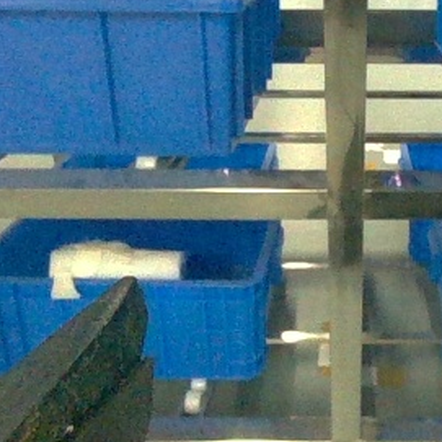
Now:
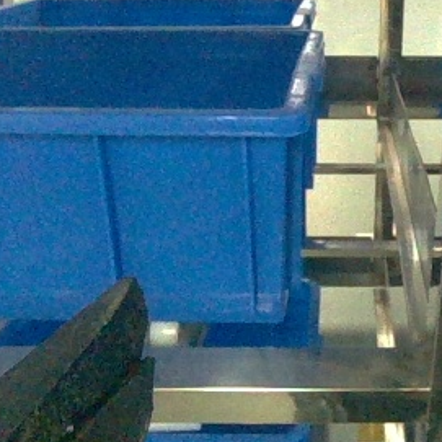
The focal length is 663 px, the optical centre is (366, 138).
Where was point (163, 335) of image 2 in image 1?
[145, 164]
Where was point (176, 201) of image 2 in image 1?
[154, 61]
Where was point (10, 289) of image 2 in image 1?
[38, 130]
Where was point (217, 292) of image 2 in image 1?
[183, 131]
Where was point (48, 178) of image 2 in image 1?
[65, 45]
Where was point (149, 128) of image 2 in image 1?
[134, 6]
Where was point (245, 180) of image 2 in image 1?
[200, 45]
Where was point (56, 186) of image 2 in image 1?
[71, 51]
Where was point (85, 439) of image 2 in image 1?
on the gripper
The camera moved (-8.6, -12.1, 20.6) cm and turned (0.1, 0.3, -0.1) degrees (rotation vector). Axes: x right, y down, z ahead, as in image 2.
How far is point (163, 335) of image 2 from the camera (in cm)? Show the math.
In image 1: (145, 164)
Lens distortion: small
Corrected for the turn = (145, 164) rotated by (-0.1, -0.3, 0.1) degrees = (141, 165)
Shift in y = 165 − 335 = -170 px
Pixels from centre = 165 − 138 = 27 px
Depth = (focal length × move down − pixels from centre × move ahead) / shift = (663 × (-12.1) − 27 × 20.6) / (-170) = (-8022.3 − 556.2) / (-170) = -8578.5 / (-170) = 50.5 cm
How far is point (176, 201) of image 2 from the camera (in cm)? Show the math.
In image 1: (154, 61)
Lens distortion: small
Corrected for the turn = (154, 61) rotated by (-0.1, -0.3, 0.1) degrees = (150, 62)
Shift in y = 62 − 201 = -139 px
Pixels from centre = 62 − 138 = -76 px
Depth = (focal length × move down − pixels from centre × move ahead) / shift = (663 × (-12.1) − (-76) × 20.6) / (-139) = (-8022.3 − (-1565.6)) / (-139) = -6456.7 / (-139) = 46.5 cm
